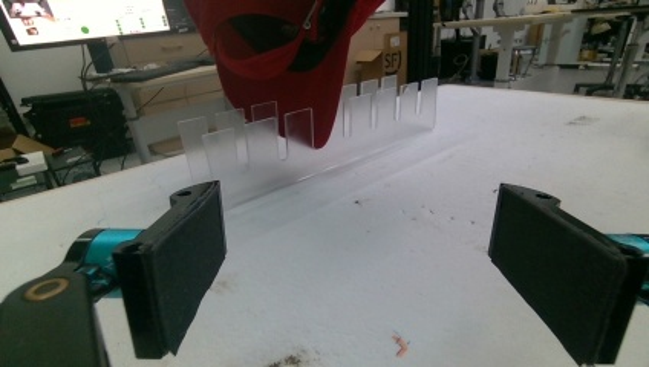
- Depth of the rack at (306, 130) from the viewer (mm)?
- I'd estimate 313 mm.
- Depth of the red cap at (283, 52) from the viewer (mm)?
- I'd estimate 284 mm.
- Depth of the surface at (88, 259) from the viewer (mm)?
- I'd estimate 71 mm.
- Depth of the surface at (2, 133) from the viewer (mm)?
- I'd estimate 2159 mm.
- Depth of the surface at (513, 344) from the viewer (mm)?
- I'd estimate 151 mm.
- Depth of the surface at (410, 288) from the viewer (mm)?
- I'd estimate 187 mm.
